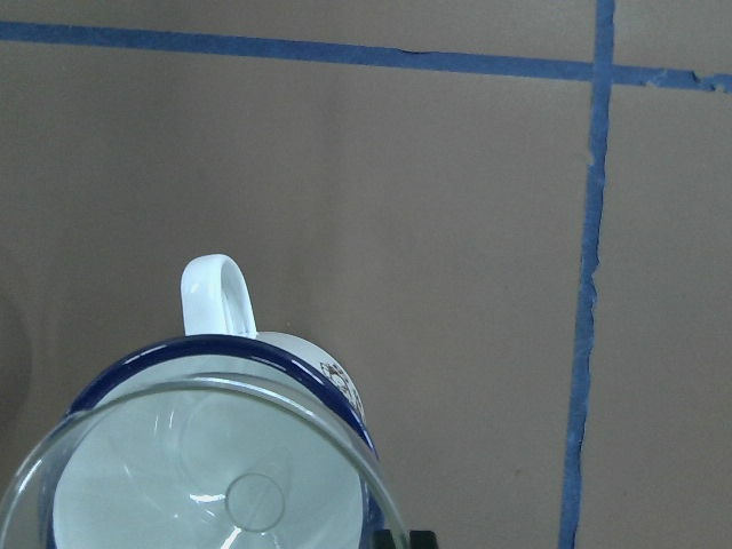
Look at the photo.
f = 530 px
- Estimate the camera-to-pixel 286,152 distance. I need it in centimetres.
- Pixel 286,152 sits about 26.4 centimeters away.
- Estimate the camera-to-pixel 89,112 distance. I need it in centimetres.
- Pixel 89,112 sits about 26.4 centimeters away.
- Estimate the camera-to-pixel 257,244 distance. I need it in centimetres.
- Pixel 257,244 sits about 26.3 centimeters away.
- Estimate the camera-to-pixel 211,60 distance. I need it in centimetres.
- Pixel 211,60 sits about 26.4 centimeters away.
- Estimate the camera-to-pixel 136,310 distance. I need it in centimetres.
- Pixel 136,310 sits about 26.3 centimeters away.
